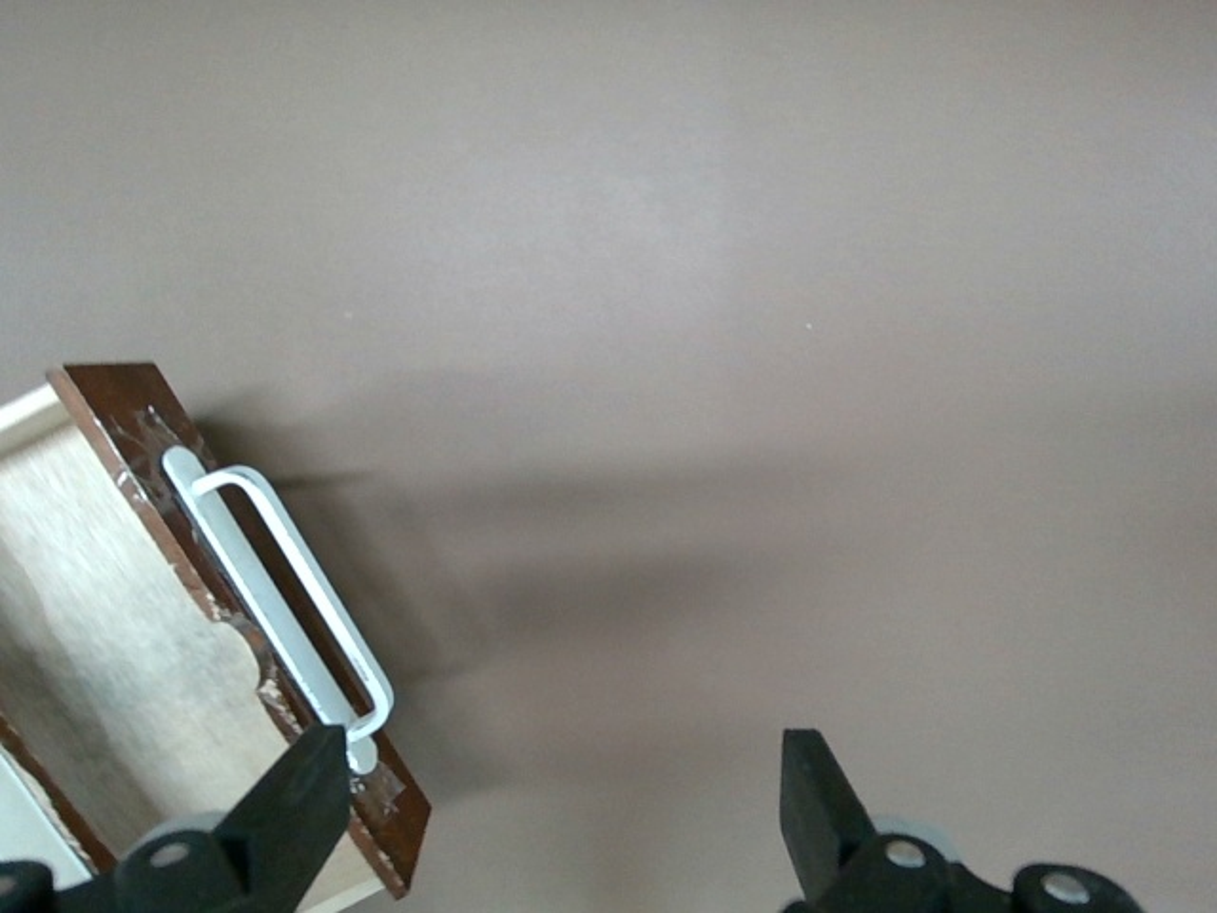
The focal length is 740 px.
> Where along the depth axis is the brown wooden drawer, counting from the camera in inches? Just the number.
17.4
